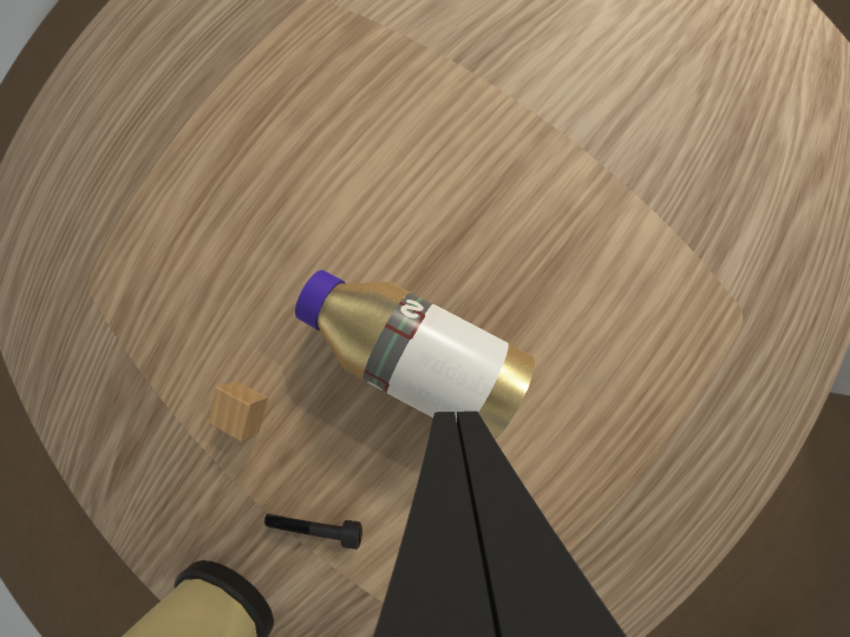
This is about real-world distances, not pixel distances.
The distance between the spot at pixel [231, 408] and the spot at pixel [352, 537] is 107 millimetres.
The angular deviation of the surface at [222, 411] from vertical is 90 deg.
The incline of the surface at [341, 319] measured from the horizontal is 29 deg.
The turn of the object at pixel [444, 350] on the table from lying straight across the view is 28 deg.
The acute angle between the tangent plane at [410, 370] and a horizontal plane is 15 deg.
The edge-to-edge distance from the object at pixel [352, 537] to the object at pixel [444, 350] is 91 millimetres.
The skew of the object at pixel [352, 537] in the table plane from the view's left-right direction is 2 deg.
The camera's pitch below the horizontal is 85 deg.
